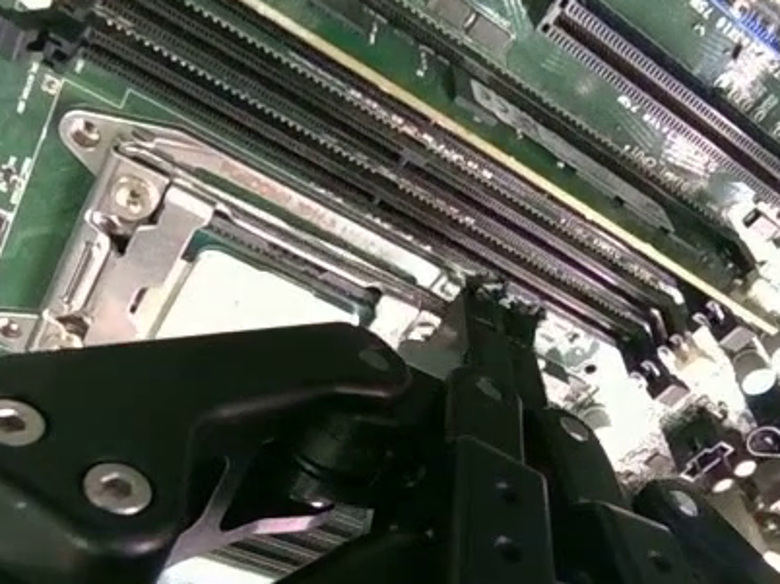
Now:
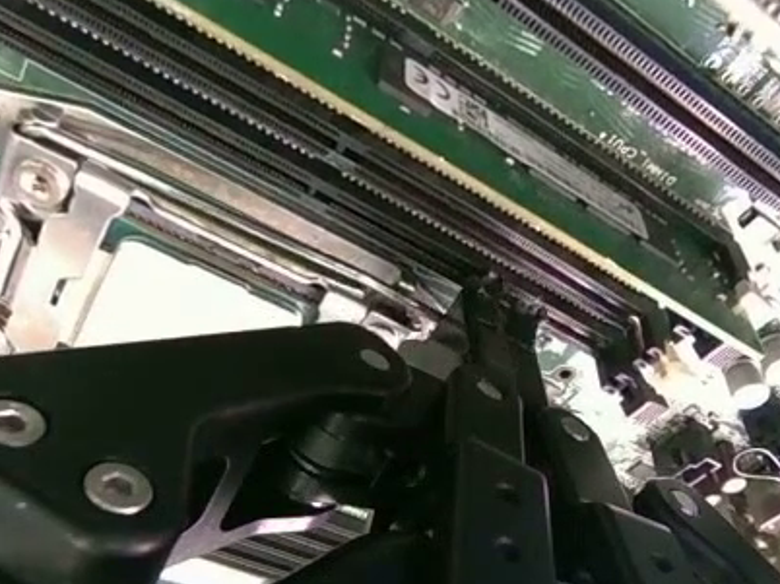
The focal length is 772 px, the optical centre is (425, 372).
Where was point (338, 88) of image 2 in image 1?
[427, 100]
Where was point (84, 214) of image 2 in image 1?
[170, 226]
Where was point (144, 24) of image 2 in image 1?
[240, 55]
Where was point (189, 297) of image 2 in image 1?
[258, 302]
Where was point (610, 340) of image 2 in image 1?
[632, 333]
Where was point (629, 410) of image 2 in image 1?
[654, 394]
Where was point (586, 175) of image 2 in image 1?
[618, 178]
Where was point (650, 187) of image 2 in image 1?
[668, 191]
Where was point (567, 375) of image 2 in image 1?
[592, 369]
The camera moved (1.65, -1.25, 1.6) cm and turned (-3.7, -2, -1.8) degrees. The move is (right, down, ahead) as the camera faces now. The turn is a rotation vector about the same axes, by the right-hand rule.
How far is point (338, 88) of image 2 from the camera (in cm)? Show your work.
Match in image 1: (427, 100)
Lens distortion: small
With the camera's turn undone = (427, 100) rotated by (3.7, 2, 1.8) degrees = (464, 43)
Parallax in x = 464 - 338 = 126 px
Pixels from centre = 464 - 425 = 39 px
Depth = (focal length * move right - pixels from centre * move ahead) / parallax = (772 * 1.65 - 39 * 1.6) / 126 = (1273.8 - 62.4) / 126 = 1211.4 / 126 = 9.6 cm
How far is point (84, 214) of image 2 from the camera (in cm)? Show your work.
Match in image 1: (170, 226)
Lens distortion: small
With the camera's turn undone = (170, 226) rotated by (3.7, 2, 1.8) degrees = (202, 168)
Parallax in x = 202 - 84 = 118 px
Pixels from centre = 202 - 425 = -223 px
Depth = (focal length * move right - pixels from centre * move ahead) / parallax = (772 * 1.65 - (-223) * 1.6) / 118 = (1273.8 - (-356.8)) / 118 = 1630.6 / 118 = 13.8 cm
